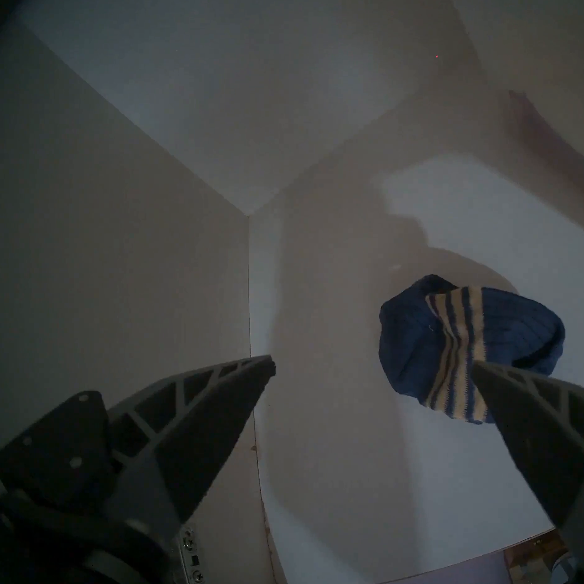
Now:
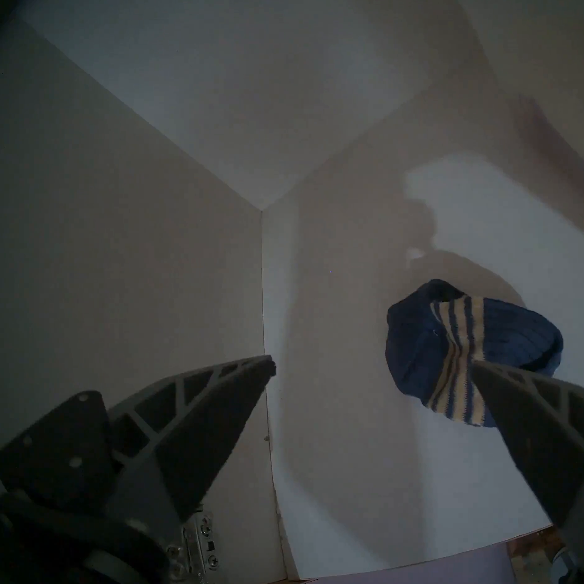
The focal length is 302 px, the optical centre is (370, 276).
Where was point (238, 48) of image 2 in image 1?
[227, 49]
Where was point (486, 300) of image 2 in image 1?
[484, 289]
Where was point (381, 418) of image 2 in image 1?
[375, 421]
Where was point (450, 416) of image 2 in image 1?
[450, 413]
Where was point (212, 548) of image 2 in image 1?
[196, 562]
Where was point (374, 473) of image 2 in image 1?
[368, 480]
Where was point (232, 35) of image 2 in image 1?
[222, 36]
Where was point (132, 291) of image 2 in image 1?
[113, 291]
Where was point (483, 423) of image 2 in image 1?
[485, 419]
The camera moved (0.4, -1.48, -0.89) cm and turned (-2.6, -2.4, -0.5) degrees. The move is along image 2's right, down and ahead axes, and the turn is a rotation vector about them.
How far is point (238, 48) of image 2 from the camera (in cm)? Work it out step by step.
Match in image 1: (227, 49)
Lens distortion: too large to triangulate
Depth ≈ 34.3 cm
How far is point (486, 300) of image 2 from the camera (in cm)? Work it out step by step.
Match in image 1: (484, 289)
Lens distortion: small
Without the rotation = (484, 289) rotated by (2.6, 2.4, 0.5) degrees = (499, 276)
Shift in y = 276 - 300 = -24 px
Pixels from centre = 276 - 276 = 0 px
Depth = (focal length × move down - pixels from centre × move ahead) / shift = (302 × (-1.48) - 0 × (-0.89)) / (-24) = (-446.96 - 0) / (-24) = -446.96 / (-24) = 18.6 cm
